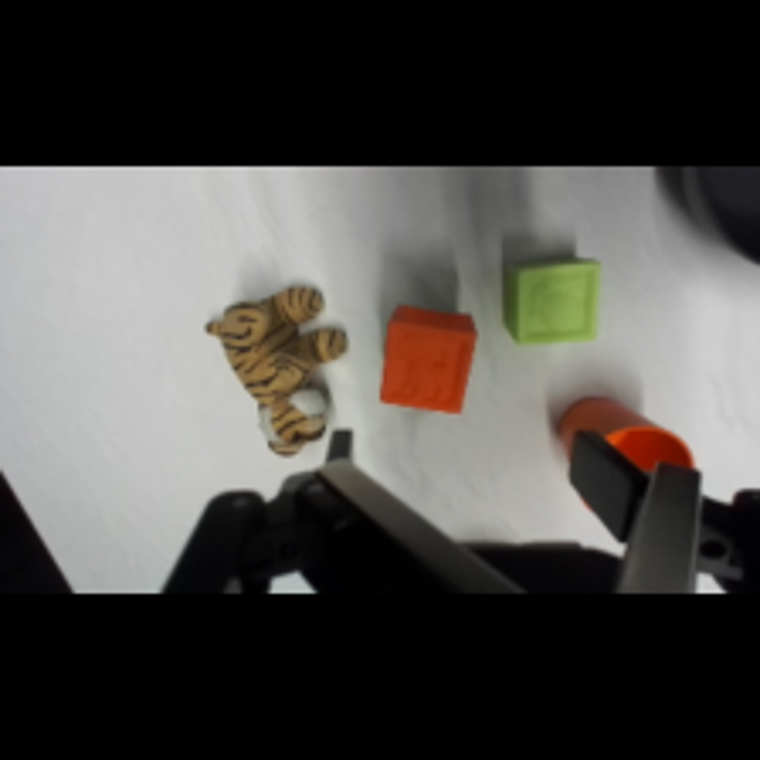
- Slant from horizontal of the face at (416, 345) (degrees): 3 degrees
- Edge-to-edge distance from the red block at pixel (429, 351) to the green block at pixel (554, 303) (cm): 2.6 centimetres
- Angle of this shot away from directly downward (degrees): 19 degrees
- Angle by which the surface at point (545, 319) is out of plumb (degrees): 88 degrees
